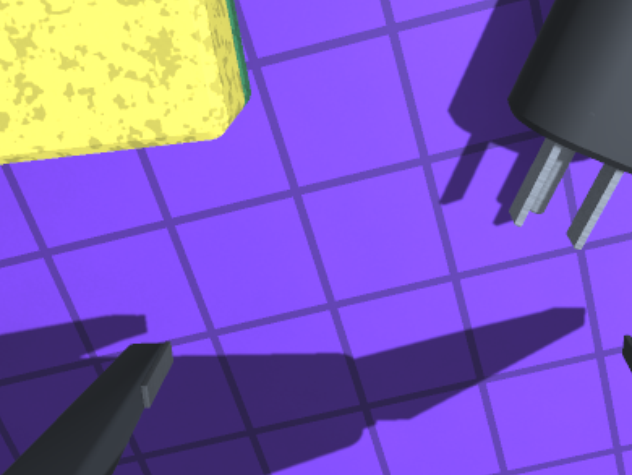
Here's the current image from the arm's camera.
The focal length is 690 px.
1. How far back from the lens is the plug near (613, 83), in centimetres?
11.0 centimetres
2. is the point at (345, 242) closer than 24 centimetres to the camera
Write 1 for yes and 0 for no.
1
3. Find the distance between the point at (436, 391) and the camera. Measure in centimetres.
17.0 centimetres
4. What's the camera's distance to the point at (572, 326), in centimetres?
15.9 centimetres
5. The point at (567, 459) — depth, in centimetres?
17.5 centimetres
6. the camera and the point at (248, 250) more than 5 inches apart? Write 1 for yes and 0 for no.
1
